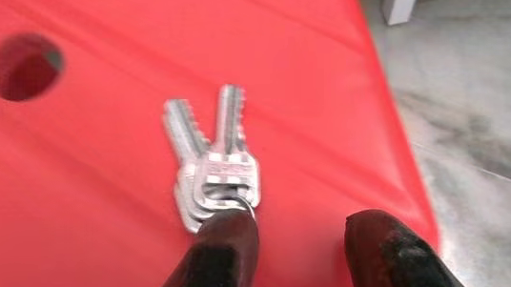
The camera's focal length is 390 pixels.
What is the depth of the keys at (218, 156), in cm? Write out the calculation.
True size ≈ 2.3 cm
Edge pixels: (179, 165), (248, 150)
Size in the image = sqrt((248 - 179)^2 + (165 - 150)^2) = 71 px
Depth = focal length * true size / size in the image = 390 * 2.3 / 71 = 12.6 cm
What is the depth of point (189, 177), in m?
0.122
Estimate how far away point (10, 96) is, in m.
0.155
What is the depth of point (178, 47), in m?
0.146
